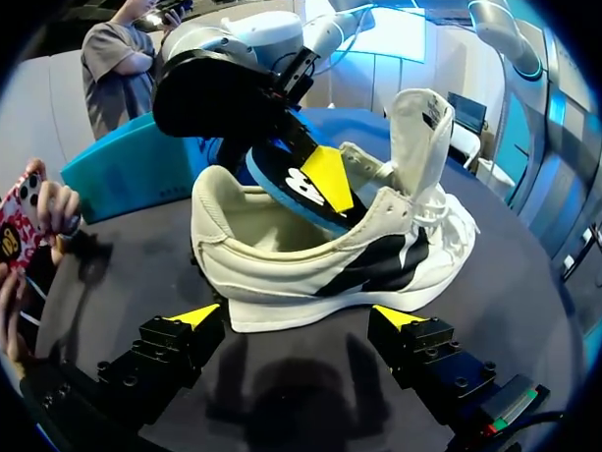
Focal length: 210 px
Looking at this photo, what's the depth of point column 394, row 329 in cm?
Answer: 8.0 centimeters, roughly.
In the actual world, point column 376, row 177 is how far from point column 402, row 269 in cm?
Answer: Looks like 7.4 centimeters.
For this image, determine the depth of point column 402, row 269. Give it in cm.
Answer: I'd say 13.6 centimeters.
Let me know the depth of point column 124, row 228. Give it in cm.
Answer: I'd say 25.8 centimeters.
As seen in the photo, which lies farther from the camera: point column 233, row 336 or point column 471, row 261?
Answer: Point column 471, row 261 lies farther out.
